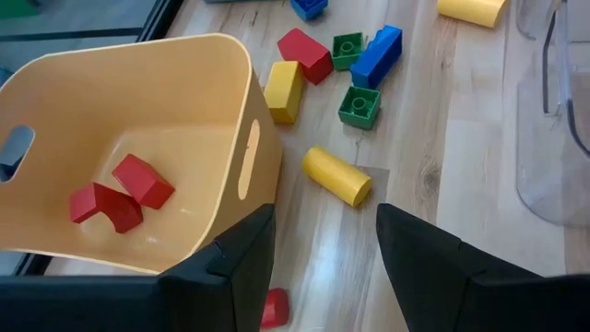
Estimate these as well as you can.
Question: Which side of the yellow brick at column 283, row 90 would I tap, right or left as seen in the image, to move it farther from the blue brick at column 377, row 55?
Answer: Right

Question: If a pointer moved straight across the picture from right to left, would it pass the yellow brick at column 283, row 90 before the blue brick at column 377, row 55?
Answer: No

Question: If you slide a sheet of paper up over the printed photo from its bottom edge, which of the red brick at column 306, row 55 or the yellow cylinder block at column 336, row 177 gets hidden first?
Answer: The yellow cylinder block

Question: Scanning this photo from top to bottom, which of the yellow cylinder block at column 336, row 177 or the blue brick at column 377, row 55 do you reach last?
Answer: The yellow cylinder block

